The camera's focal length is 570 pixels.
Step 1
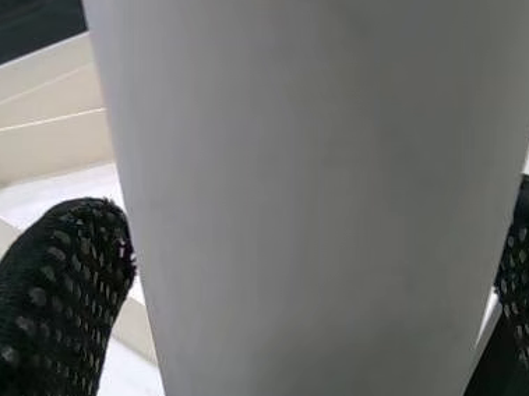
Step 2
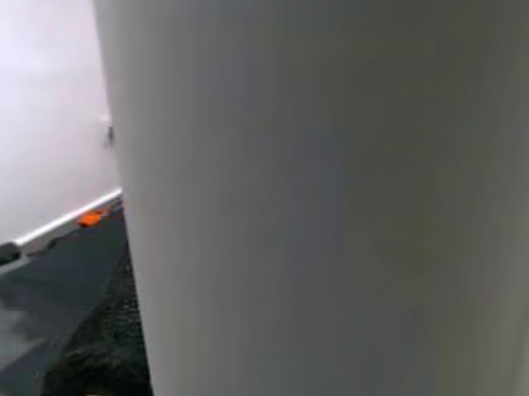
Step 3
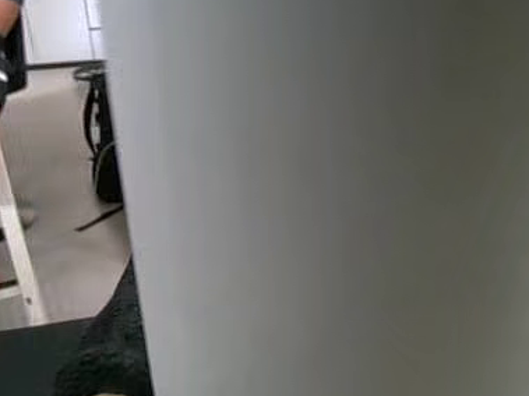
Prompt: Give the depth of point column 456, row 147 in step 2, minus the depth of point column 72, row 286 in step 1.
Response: -2.4cm

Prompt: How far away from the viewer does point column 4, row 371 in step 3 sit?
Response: Approximately 31.5cm

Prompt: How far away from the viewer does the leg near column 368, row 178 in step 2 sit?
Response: Approximately 5.1cm

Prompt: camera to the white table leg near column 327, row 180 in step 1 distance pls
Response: Approximately 5.4cm

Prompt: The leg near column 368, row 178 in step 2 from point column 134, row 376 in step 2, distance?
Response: Approximately 3.5cm

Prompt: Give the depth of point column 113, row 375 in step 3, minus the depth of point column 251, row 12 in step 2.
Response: 2.3cm

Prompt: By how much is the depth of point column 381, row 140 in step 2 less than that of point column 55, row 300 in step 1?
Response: 2.0cm

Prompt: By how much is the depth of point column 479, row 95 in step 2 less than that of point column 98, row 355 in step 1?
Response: 3.1cm

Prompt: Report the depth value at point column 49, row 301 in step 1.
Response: Approximately 6.9cm

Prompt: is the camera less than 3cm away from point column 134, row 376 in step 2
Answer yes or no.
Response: No

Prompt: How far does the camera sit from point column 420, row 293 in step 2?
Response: Approximately 5.5cm

